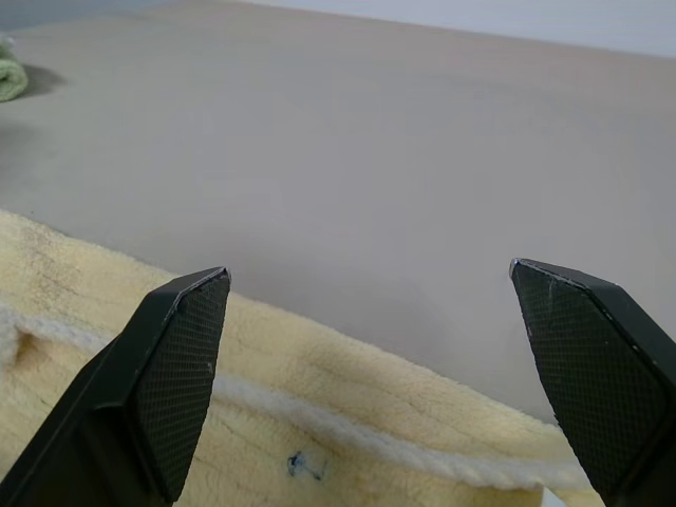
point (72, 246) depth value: 20.7 cm
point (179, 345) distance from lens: 7.3 cm
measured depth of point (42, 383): 15.4 cm
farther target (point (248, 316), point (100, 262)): point (100, 262)
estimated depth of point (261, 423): 14.0 cm
